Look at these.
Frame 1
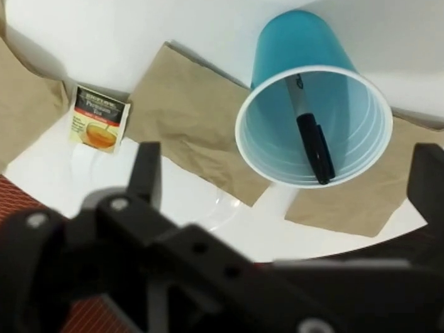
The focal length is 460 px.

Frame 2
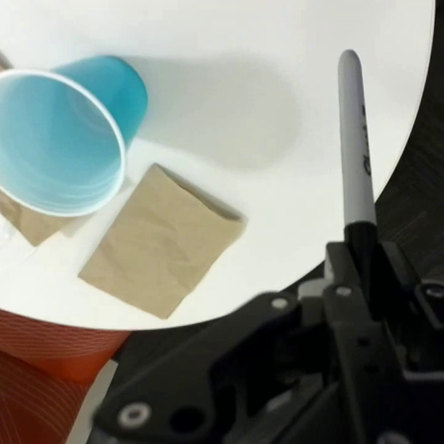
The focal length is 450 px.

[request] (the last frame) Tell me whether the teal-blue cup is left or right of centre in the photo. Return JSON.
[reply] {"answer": "left"}
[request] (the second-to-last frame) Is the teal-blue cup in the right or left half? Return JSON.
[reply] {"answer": "right"}
